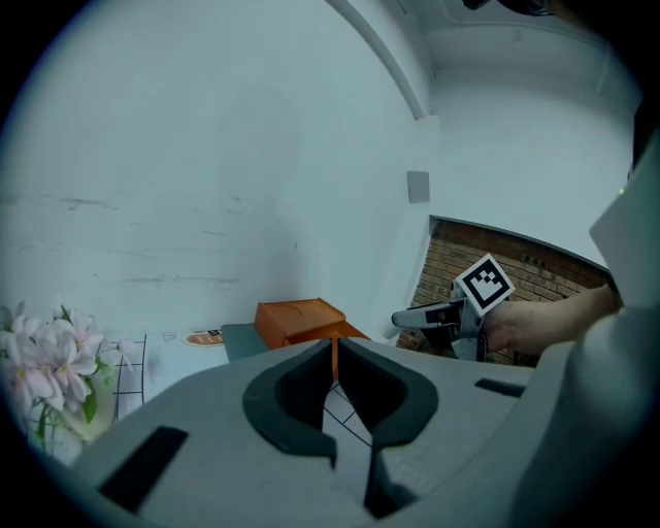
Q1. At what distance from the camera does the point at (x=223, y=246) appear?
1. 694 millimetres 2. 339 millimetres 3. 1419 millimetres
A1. 2.

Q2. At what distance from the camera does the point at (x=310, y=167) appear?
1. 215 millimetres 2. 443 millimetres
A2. 2.

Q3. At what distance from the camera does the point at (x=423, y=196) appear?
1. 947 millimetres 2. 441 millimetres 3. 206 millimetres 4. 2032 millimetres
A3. 1.

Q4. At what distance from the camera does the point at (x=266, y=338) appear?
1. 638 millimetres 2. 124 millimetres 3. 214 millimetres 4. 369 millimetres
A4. 4.

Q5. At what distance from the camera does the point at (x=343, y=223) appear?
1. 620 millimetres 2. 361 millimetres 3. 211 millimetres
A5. 1.

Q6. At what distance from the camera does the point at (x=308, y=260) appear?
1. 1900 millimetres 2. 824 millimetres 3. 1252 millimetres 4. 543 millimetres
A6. 4.

